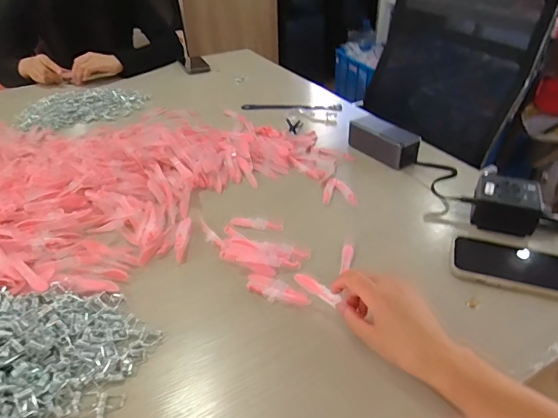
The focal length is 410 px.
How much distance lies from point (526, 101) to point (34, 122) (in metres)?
1.548

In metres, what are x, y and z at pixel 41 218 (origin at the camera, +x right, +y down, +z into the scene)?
(-0.328, 0.013, 0.564)

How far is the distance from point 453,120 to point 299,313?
1486 mm

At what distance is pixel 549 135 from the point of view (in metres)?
1.411

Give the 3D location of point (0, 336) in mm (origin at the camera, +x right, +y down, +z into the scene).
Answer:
(-261, 119, 384)

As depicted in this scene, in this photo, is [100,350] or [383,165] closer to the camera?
[100,350]

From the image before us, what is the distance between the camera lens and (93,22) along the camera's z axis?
1181mm

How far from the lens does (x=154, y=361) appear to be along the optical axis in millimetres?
414

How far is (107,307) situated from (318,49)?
2.341 m

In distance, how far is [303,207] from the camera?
0.603m

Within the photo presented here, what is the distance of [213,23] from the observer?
2445 mm

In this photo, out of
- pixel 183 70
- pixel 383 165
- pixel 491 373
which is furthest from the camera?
pixel 183 70

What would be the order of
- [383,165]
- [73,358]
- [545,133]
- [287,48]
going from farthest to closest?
1. [287,48]
2. [545,133]
3. [383,165]
4. [73,358]

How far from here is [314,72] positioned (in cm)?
250.4

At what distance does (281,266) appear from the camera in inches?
19.77

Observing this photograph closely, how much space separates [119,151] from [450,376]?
1.896 feet

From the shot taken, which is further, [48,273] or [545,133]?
[545,133]

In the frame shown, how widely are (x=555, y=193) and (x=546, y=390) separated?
3.042 feet

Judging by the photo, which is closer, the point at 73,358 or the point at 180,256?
the point at 73,358

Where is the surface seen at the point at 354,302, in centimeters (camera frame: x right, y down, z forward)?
(7.8, 9.7, 42.3)

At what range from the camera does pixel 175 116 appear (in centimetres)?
86.6

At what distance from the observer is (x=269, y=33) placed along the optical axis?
99.04 inches

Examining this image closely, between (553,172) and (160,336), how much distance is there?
195.3cm
